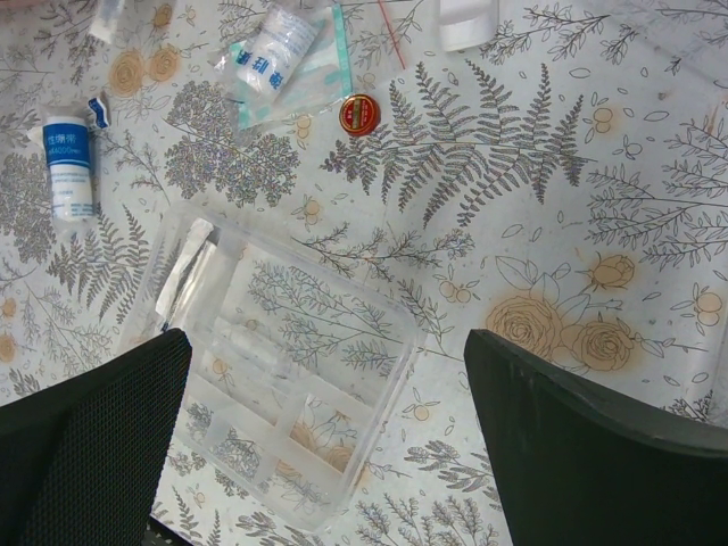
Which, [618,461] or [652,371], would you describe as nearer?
[618,461]

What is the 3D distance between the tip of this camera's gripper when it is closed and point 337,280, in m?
0.18

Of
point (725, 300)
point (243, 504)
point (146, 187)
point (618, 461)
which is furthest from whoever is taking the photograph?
point (146, 187)

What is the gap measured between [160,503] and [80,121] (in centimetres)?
31.4

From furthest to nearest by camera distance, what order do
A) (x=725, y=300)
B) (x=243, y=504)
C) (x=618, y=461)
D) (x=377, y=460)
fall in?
(x=243, y=504) → (x=377, y=460) → (x=725, y=300) → (x=618, y=461)

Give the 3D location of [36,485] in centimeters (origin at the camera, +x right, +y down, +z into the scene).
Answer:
(-5.0, 3.2, 7.1)

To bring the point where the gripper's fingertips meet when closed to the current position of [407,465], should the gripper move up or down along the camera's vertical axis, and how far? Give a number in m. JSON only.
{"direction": "down", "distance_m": 0.099}

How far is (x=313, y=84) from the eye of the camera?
1.089 ft

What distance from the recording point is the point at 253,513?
1.128 feet

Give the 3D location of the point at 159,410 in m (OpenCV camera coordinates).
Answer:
(-0.052, 0.035, 0.121)

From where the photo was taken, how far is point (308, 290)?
332 millimetres

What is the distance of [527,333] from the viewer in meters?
0.28

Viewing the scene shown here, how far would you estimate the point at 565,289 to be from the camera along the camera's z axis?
27.6 centimetres

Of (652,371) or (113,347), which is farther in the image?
(113,347)

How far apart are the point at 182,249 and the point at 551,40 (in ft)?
0.93

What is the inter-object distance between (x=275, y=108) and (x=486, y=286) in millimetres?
187

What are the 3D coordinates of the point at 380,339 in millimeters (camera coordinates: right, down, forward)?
(10, 42, 313)

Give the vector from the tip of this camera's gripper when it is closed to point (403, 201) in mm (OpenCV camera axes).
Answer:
(35, -64, 161)

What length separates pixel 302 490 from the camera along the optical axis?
330 mm

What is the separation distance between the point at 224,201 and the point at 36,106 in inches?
9.45

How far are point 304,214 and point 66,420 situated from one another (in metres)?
0.26

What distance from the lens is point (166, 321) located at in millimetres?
365

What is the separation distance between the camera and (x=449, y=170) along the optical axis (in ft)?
0.98

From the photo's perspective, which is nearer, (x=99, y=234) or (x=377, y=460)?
(x=377, y=460)

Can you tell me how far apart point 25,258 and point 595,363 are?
18.74 inches

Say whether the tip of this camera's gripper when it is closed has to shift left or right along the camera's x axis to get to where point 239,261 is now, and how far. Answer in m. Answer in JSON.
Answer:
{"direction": "left", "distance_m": 0.080}

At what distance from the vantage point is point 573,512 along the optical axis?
0.09 m
